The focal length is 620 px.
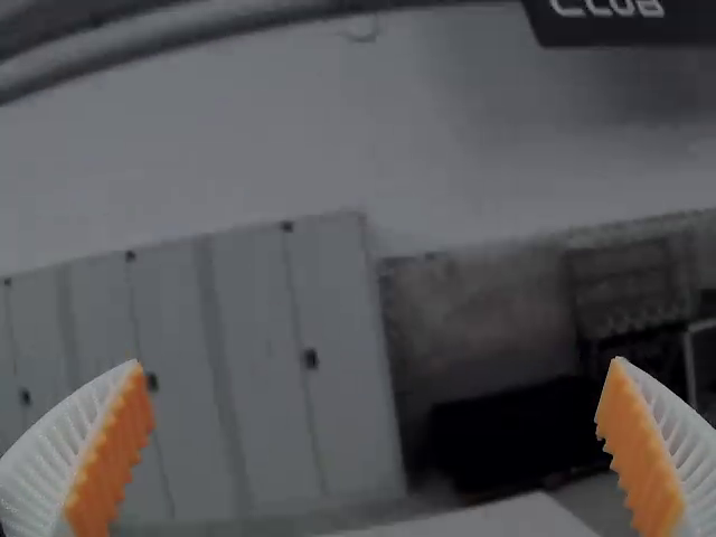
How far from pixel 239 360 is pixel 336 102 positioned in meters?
1.44

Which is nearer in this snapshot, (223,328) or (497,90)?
(223,328)

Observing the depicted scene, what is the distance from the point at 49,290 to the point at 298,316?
929 mm

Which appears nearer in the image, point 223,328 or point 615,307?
point 223,328

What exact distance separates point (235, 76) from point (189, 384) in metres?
1.56

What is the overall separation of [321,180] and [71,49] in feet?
4.81

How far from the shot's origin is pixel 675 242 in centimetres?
323.2

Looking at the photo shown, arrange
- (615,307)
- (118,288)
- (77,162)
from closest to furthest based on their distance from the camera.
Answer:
(118,288) → (77,162) → (615,307)

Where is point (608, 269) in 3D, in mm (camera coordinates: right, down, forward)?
(1367, -62, 3269)

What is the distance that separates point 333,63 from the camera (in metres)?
2.90

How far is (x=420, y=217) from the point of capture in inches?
117.97

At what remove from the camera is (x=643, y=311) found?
10.811 feet

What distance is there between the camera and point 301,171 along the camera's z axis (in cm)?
287.6

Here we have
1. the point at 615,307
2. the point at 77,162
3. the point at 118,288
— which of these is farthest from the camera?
the point at 615,307

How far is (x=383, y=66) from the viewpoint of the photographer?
9.656 feet

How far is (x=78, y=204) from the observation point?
268.9 cm

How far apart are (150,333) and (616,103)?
8.714 ft

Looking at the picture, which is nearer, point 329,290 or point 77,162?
point 329,290

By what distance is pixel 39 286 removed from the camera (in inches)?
77.43

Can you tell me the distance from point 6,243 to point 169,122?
106.5 centimetres

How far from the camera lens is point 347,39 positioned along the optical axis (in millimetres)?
2910

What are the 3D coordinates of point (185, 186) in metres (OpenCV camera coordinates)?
(-0.848, -0.439, 2.772)

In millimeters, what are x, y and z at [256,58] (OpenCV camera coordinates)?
(-540, -1091, 2840)
